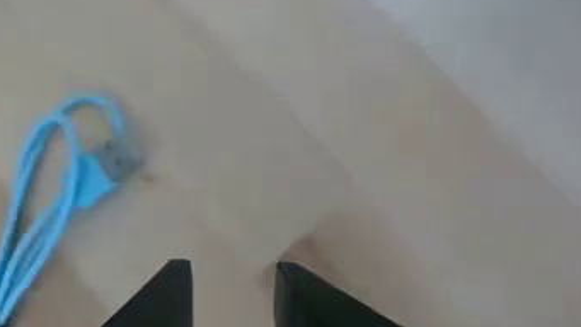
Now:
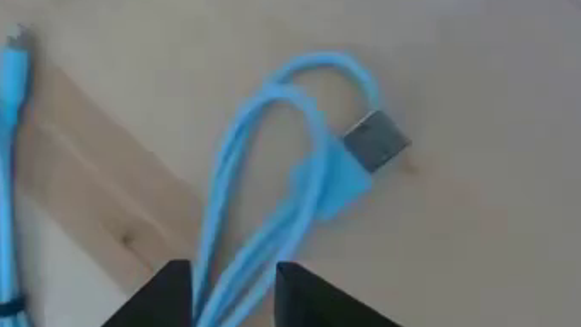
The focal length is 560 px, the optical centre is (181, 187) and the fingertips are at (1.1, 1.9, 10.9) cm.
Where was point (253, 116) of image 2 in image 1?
[43, 135]
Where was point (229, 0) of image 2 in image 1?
[32, 52]
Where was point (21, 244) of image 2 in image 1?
out of view
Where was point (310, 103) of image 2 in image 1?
[70, 126]
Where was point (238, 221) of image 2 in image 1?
[29, 211]
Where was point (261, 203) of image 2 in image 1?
[43, 199]
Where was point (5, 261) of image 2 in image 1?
out of view
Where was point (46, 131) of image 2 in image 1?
out of view
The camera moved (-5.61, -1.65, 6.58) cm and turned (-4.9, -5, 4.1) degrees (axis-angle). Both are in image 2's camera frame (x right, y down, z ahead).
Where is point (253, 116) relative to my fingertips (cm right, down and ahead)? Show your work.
Same point in image 1: (43, 135)
Lens distortion: small
With the camera's turn undone = (43, 135) rotated by (4.9, 5, -4.1) degrees = (88, 96)
Disparity in x = 88 − 253 = -165 px
Pixels from centre = 88 − 181 = -93 px
Depth = (focal length × move right − pixels from centre × move ahead) / disparity = (560 × (-5.61) − (-93) × 6.58) / (-165) = (-3141.6 − (-611.94)) / (-165) = -2529.66 / (-165) = 15.3 cm
Right of the camera = (x − centre x) × depth / focal length = (253 − 181) × 15.3 / 560 = 2.0 cm
Down from the camera = (y − centre y) × depth / focal length = (116 − 187) × 15.3 / 560 = -1.9 cm
From the fingertips = (right, down, depth) − fingertips = (2.0, -1.9, 15.3) − (1.1, 1.9, 10.9) = (0.9, -3.8, 4.4) cm
Would the fingertips close on that exact spot? no
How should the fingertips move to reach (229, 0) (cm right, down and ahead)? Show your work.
Same point in image 1: (32, 52)
Lens distortion: small
With the camera's turn undone = (32, 52) rotated by (4.9, 5, -4.1) degrees = (69, 13)
Disparity in x = 69 − 229 = -160 px
Pixels from centre = 69 − 181 = -112 px
Depth = (focal length × move right − pixels from centre × move ahead) / disparity = (560 × (-5.61) − (-112) × 6.58) / (-160) = (-3141.6 − (-736.96)) / (-160) = -2404.64 / (-160) = 15.0 cm
Right of the camera = (x − centre x) × depth / focal length = (229 − 181) × 15.0 / 560 = 1.3 cm
Down from the camera = (y − centre y) × depth / focal length = (0 − 187) × 15.0 / 560 = -5.0 cm
From the fingertips = (right, down, depth) − fingertips = (1.3, -5.0, 15.0) − (1.1, 1.9, 10.9) = (0.2, -6.9, 4.1) cm
Would the fingertips close on that exact spot? no
